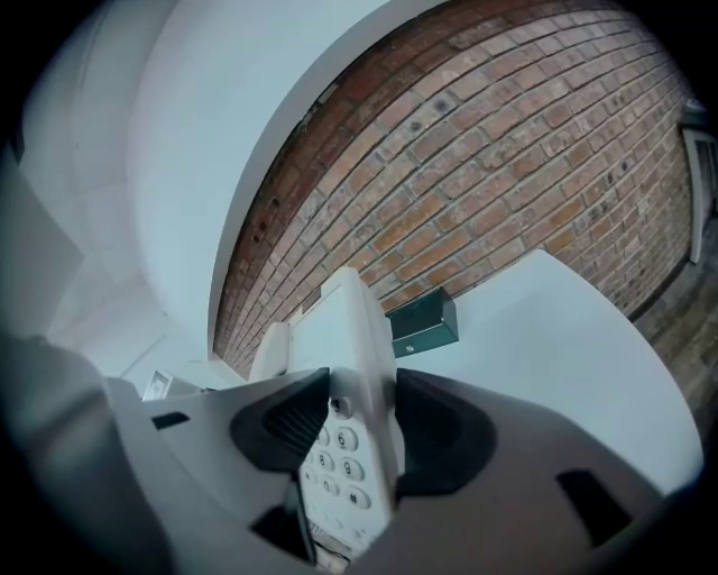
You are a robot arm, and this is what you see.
the spot at (506, 380) depth:
22.5cm
the green box located at (424, 321) distance to camera:
41.8cm
depth to the spot at (411, 358):
45.0cm
nearer item, the spot at (254, 221) vs the spot at (221, 321):
The spot at (254, 221)
the spot at (323, 237) distance from lens:
54.0cm
nearer to lens (the spot at (323, 268) / the spot at (484, 201)):
The spot at (484, 201)
